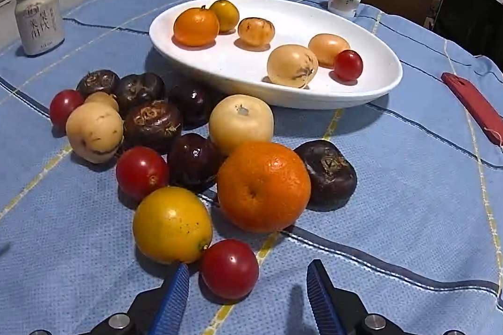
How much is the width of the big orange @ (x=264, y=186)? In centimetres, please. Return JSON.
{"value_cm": 4.5}
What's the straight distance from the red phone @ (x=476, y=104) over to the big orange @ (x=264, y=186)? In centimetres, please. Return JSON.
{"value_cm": 36.4}
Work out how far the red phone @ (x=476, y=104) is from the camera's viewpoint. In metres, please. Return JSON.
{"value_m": 0.288}
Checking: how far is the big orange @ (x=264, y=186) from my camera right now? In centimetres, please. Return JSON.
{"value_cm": 12.9}
